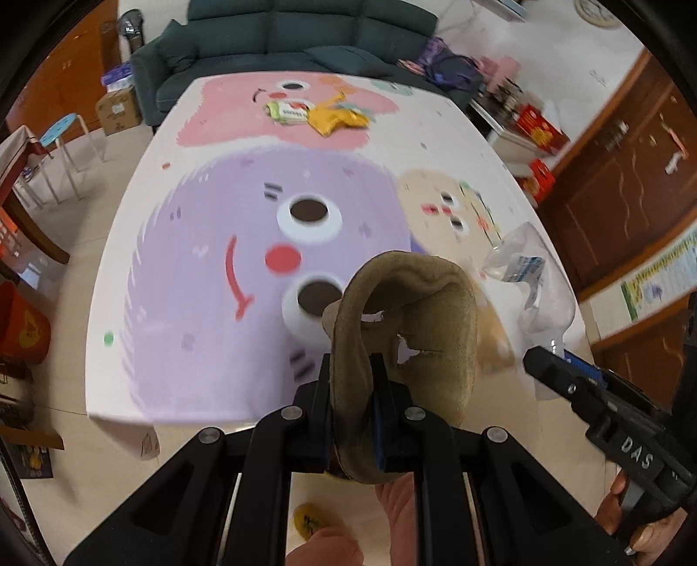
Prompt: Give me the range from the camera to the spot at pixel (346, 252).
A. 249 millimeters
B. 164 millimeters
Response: A.

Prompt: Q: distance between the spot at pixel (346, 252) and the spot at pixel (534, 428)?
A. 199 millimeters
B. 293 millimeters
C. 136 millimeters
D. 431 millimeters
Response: B.

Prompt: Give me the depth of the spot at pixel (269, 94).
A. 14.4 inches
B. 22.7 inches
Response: A.

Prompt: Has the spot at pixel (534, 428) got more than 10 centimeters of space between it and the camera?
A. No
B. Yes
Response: B.

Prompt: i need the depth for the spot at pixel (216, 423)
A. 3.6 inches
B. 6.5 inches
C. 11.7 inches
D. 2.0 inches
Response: B.

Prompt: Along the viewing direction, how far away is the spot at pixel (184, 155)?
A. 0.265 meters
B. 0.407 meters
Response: A.

